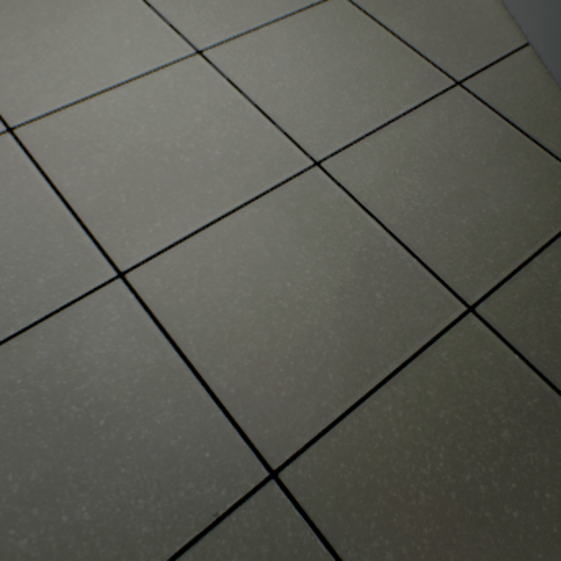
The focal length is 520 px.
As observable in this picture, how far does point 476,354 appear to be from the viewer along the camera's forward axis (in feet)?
3.21

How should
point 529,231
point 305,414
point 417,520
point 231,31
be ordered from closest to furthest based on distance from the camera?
point 417,520
point 305,414
point 529,231
point 231,31

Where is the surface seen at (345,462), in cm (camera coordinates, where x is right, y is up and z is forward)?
(12, -31, 89)

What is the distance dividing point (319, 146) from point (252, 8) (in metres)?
0.58

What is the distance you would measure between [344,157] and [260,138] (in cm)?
21

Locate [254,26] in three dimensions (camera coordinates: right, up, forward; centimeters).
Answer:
(-6, 72, 152)

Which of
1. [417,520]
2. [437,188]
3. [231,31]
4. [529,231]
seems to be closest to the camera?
[417,520]

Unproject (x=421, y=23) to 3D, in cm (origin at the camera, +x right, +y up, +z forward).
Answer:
(43, 77, 153)

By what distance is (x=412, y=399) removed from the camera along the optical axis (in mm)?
939

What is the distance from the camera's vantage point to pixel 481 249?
43.4 inches

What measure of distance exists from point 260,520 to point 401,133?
37.0 inches

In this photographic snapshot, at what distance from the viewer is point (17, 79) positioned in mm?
1419

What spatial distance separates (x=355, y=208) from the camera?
3.85 feet

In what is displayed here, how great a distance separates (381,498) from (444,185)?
72 centimetres

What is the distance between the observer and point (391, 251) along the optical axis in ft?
3.64

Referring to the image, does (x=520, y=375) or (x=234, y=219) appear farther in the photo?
(x=234, y=219)

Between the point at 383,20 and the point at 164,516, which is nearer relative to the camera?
the point at 164,516

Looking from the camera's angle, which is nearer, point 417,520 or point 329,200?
point 417,520

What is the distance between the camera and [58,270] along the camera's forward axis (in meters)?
1.12

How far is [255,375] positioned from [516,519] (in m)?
0.51

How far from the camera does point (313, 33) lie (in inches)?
59.3

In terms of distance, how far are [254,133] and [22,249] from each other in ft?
1.84

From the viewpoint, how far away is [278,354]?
1.00m
